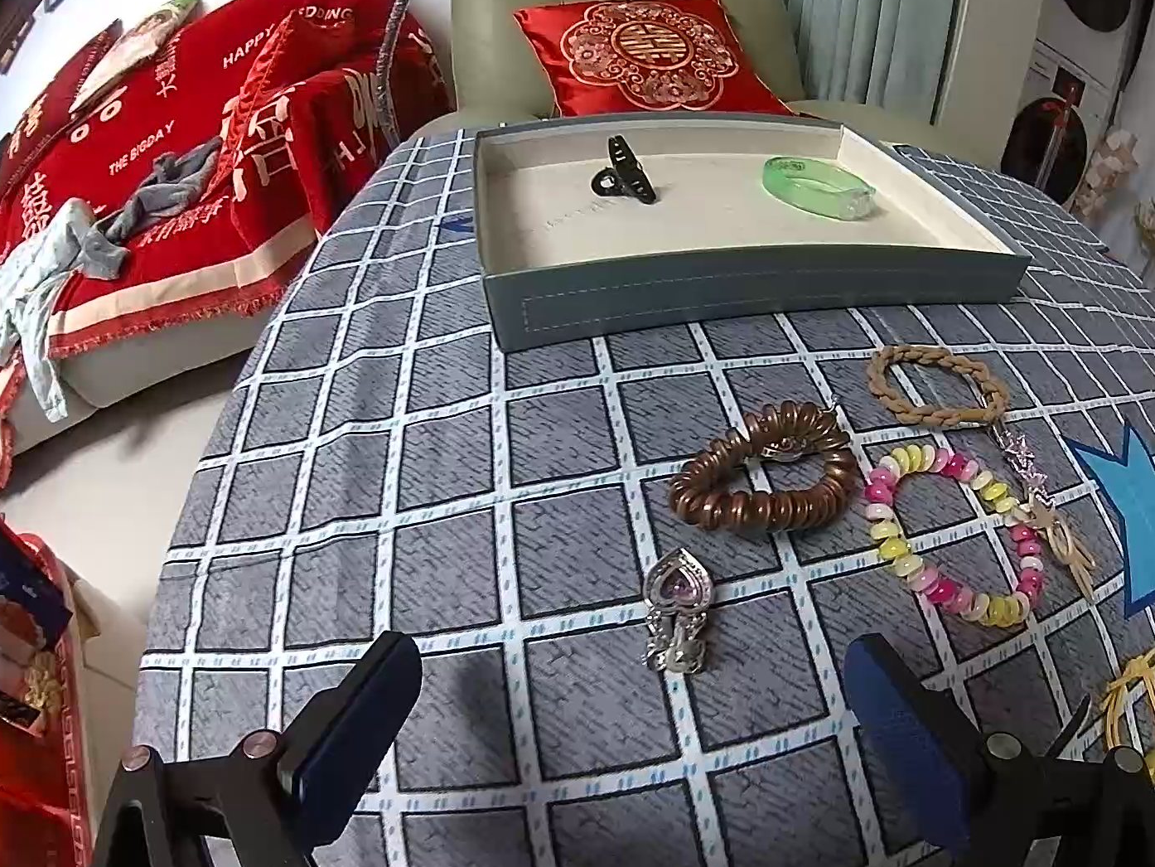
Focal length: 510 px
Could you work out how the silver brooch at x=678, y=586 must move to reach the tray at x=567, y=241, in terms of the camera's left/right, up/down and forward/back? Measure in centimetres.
Left 4 cm, then up 15 cm, then forward 10 cm.
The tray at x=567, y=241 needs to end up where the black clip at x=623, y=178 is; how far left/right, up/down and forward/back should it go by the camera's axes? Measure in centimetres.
Right 3 cm, then up 5 cm, then forward 2 cm.
